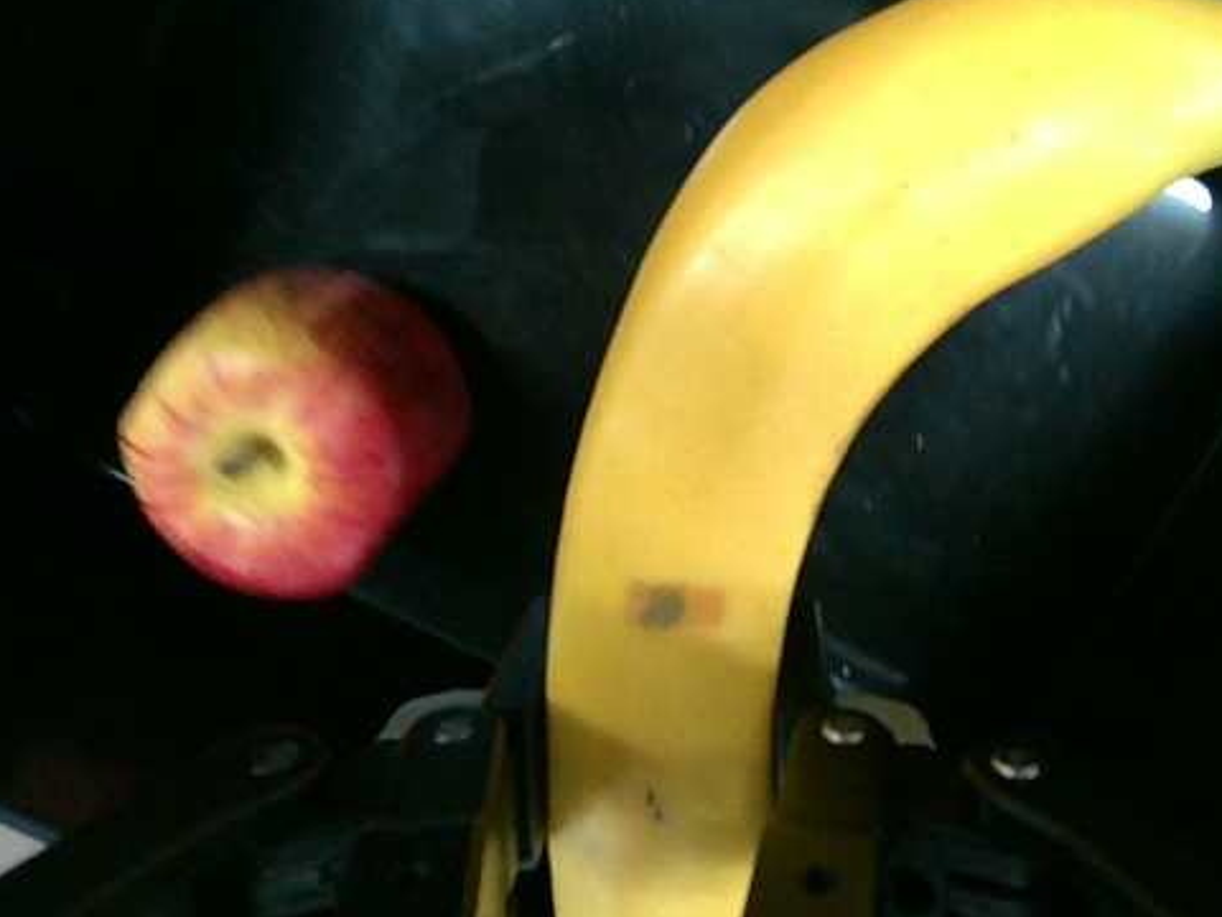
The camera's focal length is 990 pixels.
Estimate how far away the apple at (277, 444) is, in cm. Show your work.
True span ≈ 7.4 cm
Opposite edges: (184, 556), (401, 297)
Span in pixels = √((401 − 184)² + (556 − 297)²) = 338 px
Depth = focal length × true span / span in pixels = 990 × 7.4 / 338 = 21.7 cm
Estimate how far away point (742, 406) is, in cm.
12.1
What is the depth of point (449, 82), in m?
0.25
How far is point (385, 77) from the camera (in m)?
0.25
